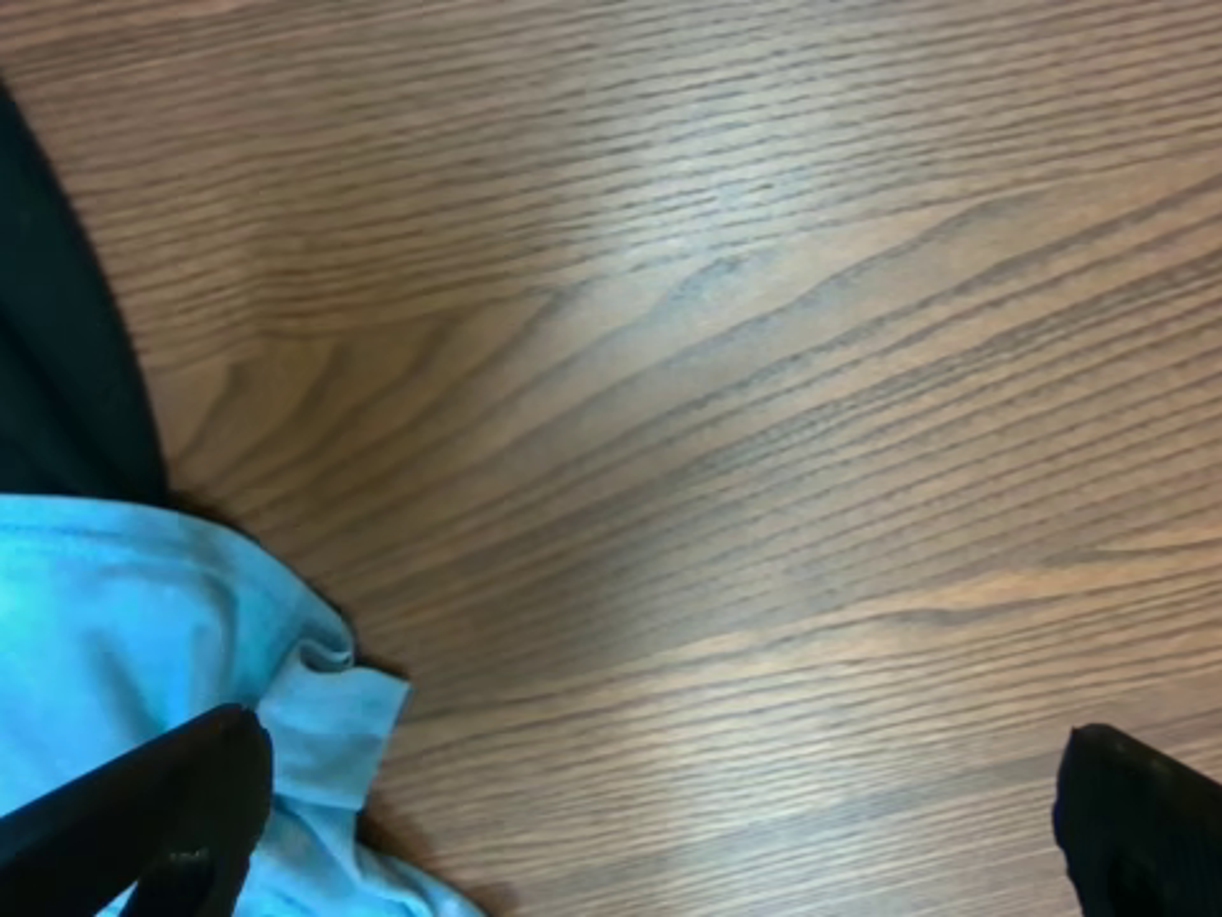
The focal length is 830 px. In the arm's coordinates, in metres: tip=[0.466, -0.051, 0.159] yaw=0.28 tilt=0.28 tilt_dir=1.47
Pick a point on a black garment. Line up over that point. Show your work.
Black garment: at (31, 329)
Going straight down, the gripper lands at: (609, 468)
Error right in the image ≈ -0.155 m
Error up in the image ≈ 0.043 m
Image right, in the arm's axes = (cos(yaw), sin(yaw)) = (cos(0.28), sin(0.28)) = (0.961, 0.276)
Image up, in the arm's axes = (-sin(yaw), cos(yaw)) = (-0.276, 0.961)
Move = error right × image right + error up × image up = -0.155 × (0.961, 0.276) + 0.043 × (-0.276, 0.961) = (-0.161, -0.001) m
Target = tip + move = (0.466, -0.051) + (-0.161, -0.001) = (0.305, -0.052) m
Distance to move = √((-0.161)² + (-0.001)²) = 0.161 m
Lined up before moving (within 0.02 m)? 0.161 ≥ 0.02, so no
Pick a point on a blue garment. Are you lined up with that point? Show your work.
Blue garment: at (70, 620)
Going straight down, the gripper lands at: (609, 468)
Error right in the image ≈ -0.146 m
Error up in the image ≈ -0.034 m
Image right, in the arm's axes = (cos(yaw), sin(yaw)) = (cos(0.28), sin(0.28)) = (0.961, 0.276)
Image up, in the arm's axes = (-sin(yaw), cos(yaw)) = (-0.276, 0.961)
Move = error right × image right + error up × image up = -0.146 × (0.961, 0.276) + (-0.034) × (-0.276, 0.961) = (-0.131, -0.073) m
Target = tip + move = (0.466, -0.051) + (-0.131, -0.073) = (0.335, -0.124) m
Distance to move = √((-0.131)² + (-0.073)²) = 0.150 m
Lined up (within 0.02 m)? 0.150 ≥ 0.02, so no
